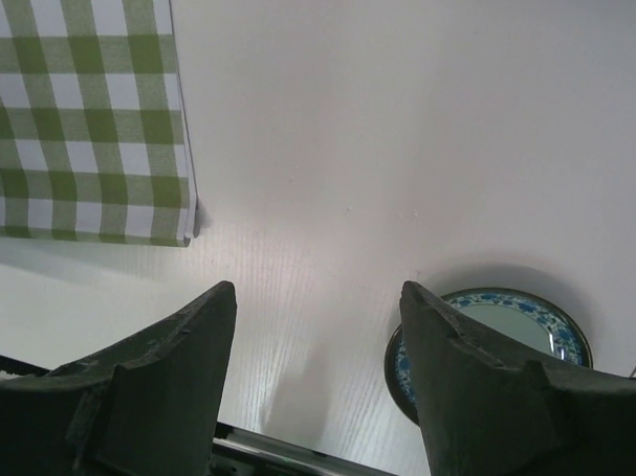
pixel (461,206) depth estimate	29 centimetres
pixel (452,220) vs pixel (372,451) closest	pixel (452,220)
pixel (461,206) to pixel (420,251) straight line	4 centimetres
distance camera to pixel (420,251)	31 centimetres
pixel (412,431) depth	36 centimetres
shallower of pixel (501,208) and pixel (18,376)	pixel (501,208)
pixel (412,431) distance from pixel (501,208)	22 centimetres
